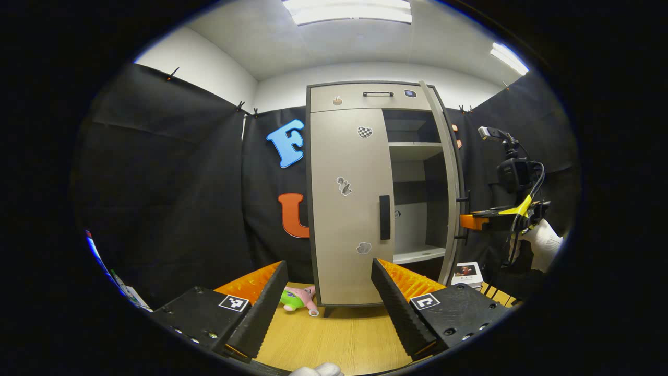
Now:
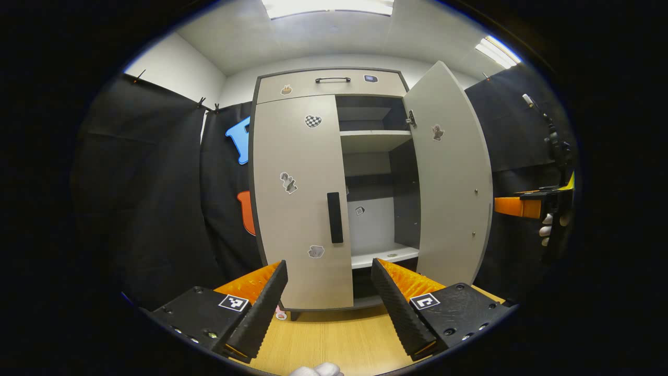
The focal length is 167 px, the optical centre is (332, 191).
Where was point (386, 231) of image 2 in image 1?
[419, 232]
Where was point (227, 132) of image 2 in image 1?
[268, 137]
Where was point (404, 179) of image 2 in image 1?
[437, 186]
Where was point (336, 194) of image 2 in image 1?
[387, 197]
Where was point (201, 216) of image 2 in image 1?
[240, 215]
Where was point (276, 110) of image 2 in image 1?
[330, 120]
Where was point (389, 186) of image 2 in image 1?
[422, 192]
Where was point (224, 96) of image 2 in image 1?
[258, 101]
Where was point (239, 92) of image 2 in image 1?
[274, 98]
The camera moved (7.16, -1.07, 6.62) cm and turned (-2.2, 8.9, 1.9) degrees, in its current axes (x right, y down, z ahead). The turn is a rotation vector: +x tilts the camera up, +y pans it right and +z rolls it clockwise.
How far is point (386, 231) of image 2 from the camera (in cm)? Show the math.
In image 1: (419, 232)
Lens distortion: too large to triangulate
Depth ≈ 73.6 cm
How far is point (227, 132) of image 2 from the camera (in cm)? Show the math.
In image 1: (268, 137)
Lens distortion: too large to triangulate
Depth ≈ 85.0 cm
